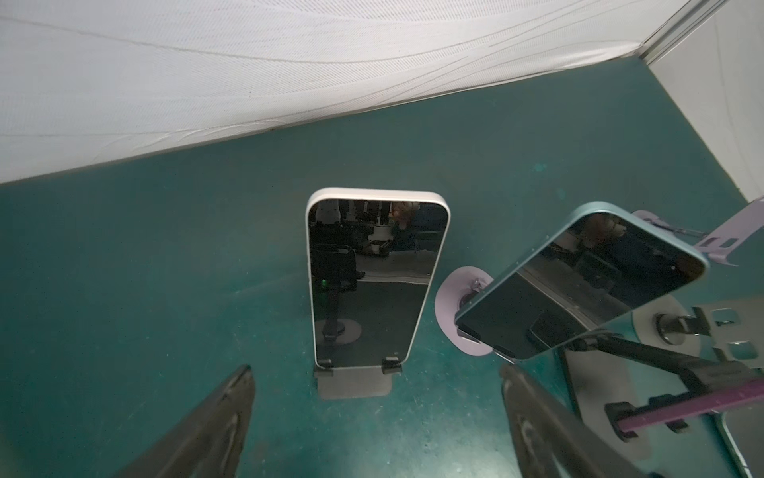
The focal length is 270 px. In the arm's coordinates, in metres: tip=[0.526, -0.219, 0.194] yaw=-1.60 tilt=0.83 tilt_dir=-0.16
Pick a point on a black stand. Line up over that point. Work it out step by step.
Black stand: pixel (355, 384)
Where the gripper would land: (353, 357)
Error right in the image ≈ 0.007 m
Error up in the image ≈ -0.027 m
Image right, in the arm's axes = (cos(yaw), sin(yaw)) = (cos(-1.60), sin(-1.60)) = (-0.029, -1.000)
Image up, in the arm's axes = (-sin(yaw), cos(yaw)) = (1.000, -0.029)
Move = error right · image right + error up · image up = 0.007 · (-0.029, -1.000) + (-0.027) · (1.000, -0.029) = (-0.027, -0.006) m
Target = tip + move = (0.526, -0.219) + (-0.027, -0.006) = (0.499, -0.225) m
Distance to move = √((-0.027)² + (-0.006)²) = 0.028 m
Lined up before moving (within 0.02 m)? 0.028 ≥ 0.02, so no
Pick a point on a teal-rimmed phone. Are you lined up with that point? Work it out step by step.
Teal-rimmed phone: pixel (579, 281)
Where the gripper would land: (353, 357)
Error right in the image ≈ 0.134 m
Error up in the image ≈ 0.043 m
Image right, in the arm's axes = (cos(yaw), sin(yaw)) = (cos(-1.60), sin(-1.60)) = (-0.029, -1.000)
Image up, in the arm's axes = (-sin(yaw), cos(yaw)) = (1.000, -0.029)
Move = error right · image right + error up · image up = 0.134 · (-0.029, -1.000) + 0.043 · (1.000, -0.029) = (0.039, -0.135) m
Target = tip + move = (0.526, -0.219) + (0.039, -0.135) = (0.565, -0.354) m
Distance to move = √(0.039² + (-0.135)²) = 0.141 m
Lined up (within 0.02 m)? 0.141 ≥ 0.02, so no
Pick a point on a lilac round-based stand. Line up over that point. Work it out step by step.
Lilac round-based stand: pixel (449, 298)
Where the gripper would land: (353, 357)
Error right in the image ≈ 0.109 m
Error up in the image ≈ 0.049 m
Image right, in the arm's axes = (cos(yaw), sin(yaw)) = (cos(-1.60), sin(-1.60)) = (-0.029, -1.000)
Image up, in the arm's axes = (-sin(yaw), cos(yaw)) = (1.000, -0.029)
Move = error right · image right + error up · image up = 0.109 · (-0.029, -1.000) + 0.049 · (1.000, -0.029) = (0.046, -0.110) m
Target = tip + move = (0.526, -0.219) + (0.046, -0.110) = (0.572, -0.329) m
Distance to move = √(0.046² + (-0.110)²) = 0.119 m
Lined up before moving (within 0.02 m)? 0.119 ≥ 0.02, so no
